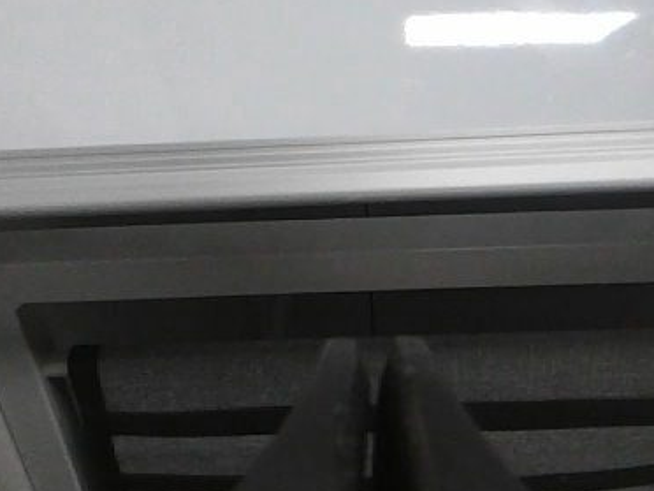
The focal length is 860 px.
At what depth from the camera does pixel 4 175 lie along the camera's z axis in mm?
263

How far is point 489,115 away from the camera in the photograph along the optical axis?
252 millimetres

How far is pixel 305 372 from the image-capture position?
363 millimetres

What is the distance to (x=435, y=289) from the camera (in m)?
0.319

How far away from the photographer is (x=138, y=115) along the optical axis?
260 millimetres

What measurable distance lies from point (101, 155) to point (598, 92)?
0.487ft

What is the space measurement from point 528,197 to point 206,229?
0.108 metres

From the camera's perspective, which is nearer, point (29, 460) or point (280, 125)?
point (280, 125)

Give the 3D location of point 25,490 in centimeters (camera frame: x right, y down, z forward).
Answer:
(-12.9, 10.4, 39.8)

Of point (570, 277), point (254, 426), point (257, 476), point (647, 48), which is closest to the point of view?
point (257, 476)

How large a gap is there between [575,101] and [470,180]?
3.9cm

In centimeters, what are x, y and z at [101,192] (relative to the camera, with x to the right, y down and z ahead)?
(-6.7, -1.6, 26.1)

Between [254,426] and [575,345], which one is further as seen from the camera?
[254,426]

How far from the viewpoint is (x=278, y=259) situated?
12.03 inches

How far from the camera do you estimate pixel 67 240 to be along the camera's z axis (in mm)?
304

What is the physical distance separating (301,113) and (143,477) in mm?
215

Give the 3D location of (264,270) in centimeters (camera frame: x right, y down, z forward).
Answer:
(-2.2, 0.8, 31.0)

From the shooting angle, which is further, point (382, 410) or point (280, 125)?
point (280, 125)

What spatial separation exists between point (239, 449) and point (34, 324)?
0.104 metres

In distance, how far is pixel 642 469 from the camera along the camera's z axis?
37.9 cm

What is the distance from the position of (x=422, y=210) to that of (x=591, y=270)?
7.3 centimetres

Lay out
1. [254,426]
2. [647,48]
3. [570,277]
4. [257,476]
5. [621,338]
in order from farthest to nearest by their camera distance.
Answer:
[254,426], [621,338], [570,277], [647,48], [257,476]

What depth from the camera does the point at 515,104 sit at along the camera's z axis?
0.251m
